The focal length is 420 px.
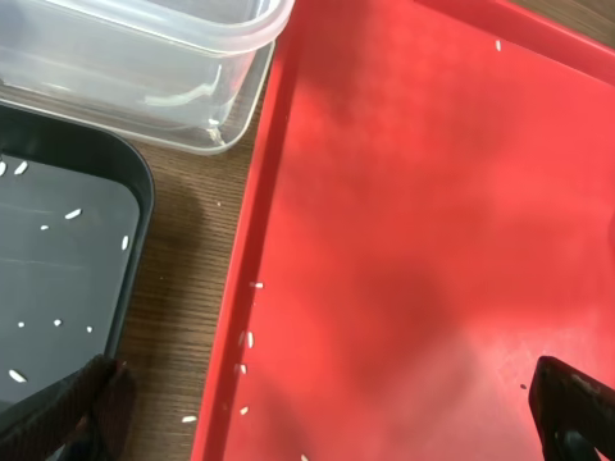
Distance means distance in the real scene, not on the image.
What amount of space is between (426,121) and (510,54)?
0.09 metres

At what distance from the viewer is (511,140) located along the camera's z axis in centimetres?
25.7

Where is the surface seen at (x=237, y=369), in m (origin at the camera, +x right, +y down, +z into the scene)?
(-0.032, 0.065, 0.196)

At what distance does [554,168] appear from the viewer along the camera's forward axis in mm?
264

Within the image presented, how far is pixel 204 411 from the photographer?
178 millimetres

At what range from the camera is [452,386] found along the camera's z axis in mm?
224

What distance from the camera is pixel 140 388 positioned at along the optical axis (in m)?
0.19

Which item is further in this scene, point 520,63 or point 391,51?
point 520,63

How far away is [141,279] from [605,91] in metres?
0.33

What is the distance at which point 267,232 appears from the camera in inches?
8.22

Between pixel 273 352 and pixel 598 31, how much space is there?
32.6 cm

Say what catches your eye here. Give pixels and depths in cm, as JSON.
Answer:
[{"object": "black tub", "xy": [26, 258], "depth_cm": 18.0}]

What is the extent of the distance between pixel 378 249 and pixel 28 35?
0.17 m

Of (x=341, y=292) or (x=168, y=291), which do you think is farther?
(x=341, y=292)

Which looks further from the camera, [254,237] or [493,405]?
[493,405]

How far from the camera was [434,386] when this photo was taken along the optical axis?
0.726 ft

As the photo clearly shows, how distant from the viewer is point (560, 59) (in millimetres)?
276

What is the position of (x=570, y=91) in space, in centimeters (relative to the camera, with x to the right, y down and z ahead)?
(18.3, -9.7, 27.7)
